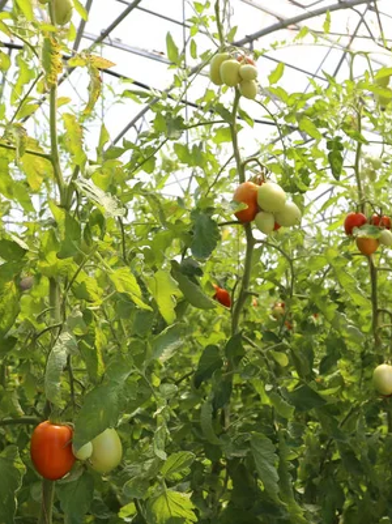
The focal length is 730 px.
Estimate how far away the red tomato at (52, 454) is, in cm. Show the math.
Edges: (50, 421), (50, 481)
Real span ≈ 6.8 cm
Apparent span = 481 − 421 = 60 px
Distance = focal length × real span / apparent span = 730 × 6.8 / 60 = 82.7 cm
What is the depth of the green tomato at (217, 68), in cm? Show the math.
Edges: (223, 52), (215, 84)
Real span ≈ 5.9 cm
Apparent span = √((223 − 215)² + (84 − 52)²) = 33 px
Distance = focal length × real span / apparent span = 730 × 5.9 / 33 = 130.5 cm
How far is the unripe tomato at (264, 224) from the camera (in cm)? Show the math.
Edges: (264, 211), (264, 234)
Real span ≈ 3.7 cm
Apparent span = 234 − 211 = 23 px
Distance = focal length × real span / apparent span = 730 × 3.7 / 23 = 117.4 cm
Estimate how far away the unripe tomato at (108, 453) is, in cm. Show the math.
Edges: (106, 429), (106, 473)
Real span ≈ 5.2 cm
Apparent span = 473 − 429 = 44 px
Distance = focal length × real span / apparent span = 730 × 5.2 / 44 = 86.3 cm
